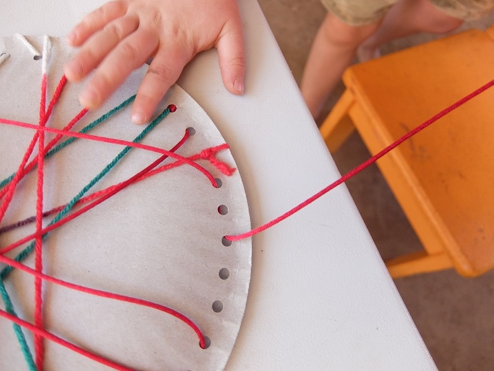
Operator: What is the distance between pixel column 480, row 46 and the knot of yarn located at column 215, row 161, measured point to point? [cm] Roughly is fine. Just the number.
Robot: 26
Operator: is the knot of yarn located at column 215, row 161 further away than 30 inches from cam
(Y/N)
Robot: N.
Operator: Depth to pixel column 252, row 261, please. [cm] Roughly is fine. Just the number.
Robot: 27
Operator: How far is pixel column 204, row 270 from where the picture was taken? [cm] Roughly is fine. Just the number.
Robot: 26
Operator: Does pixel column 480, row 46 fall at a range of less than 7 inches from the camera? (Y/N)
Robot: N.
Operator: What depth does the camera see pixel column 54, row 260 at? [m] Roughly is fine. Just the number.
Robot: 0.26
